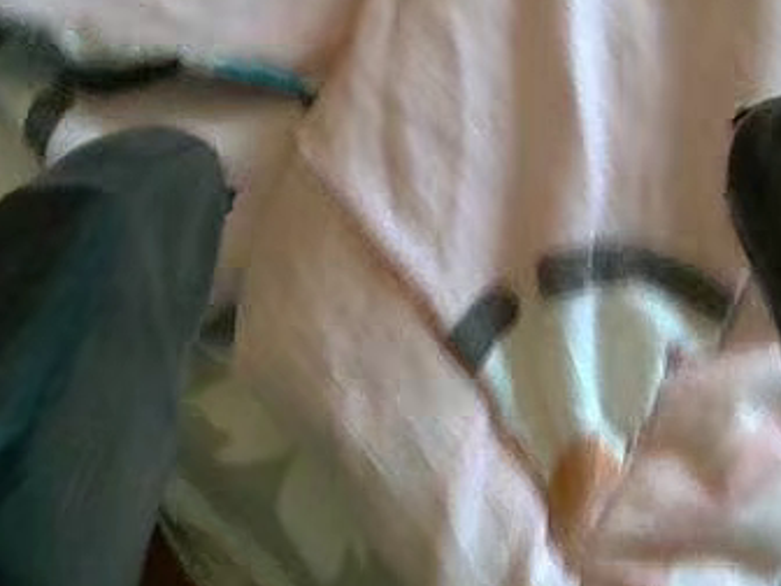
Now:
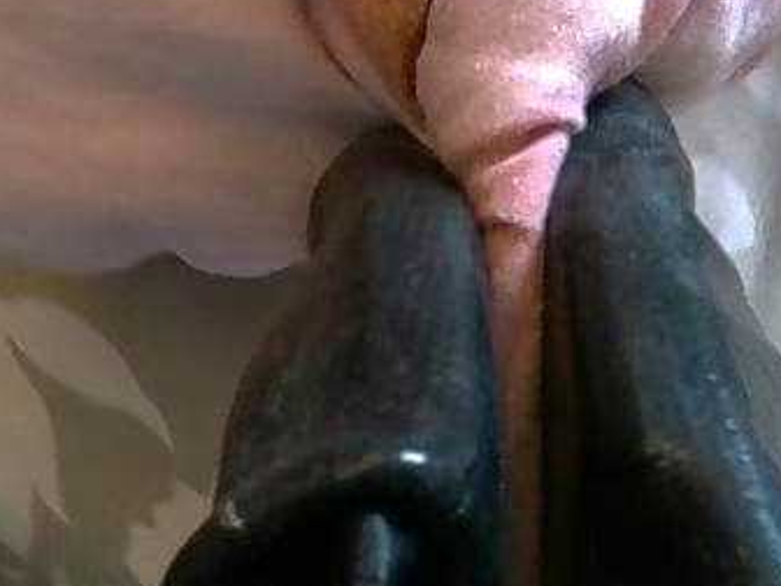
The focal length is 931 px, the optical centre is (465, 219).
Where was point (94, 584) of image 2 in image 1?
out of view
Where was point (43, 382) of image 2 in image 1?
hidden
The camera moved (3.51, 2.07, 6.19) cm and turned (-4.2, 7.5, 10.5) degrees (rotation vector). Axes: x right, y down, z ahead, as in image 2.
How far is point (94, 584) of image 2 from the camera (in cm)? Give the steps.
In image 1: out of view, so can't triangulate
Estimated depth ≈ 18.4 cm
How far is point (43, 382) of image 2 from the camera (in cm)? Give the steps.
In image 1: hidden, so can't triangulate
Estimated depth ≈ 17.8 cm
